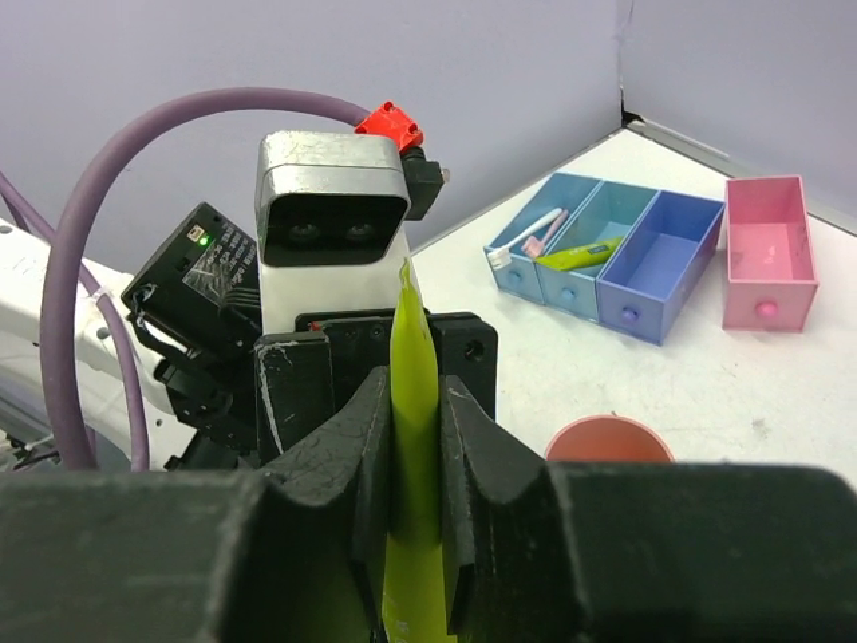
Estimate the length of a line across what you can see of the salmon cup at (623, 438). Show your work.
Actual size: about 7.2 cm
Opposite edges: (553, 437), (662, 439)
Size in the image = sqrt((662 - 553)^2 + (439 - 437)^2) = 109 px
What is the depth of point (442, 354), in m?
0.174
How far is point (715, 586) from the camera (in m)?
0.029
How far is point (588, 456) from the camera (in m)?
0.405
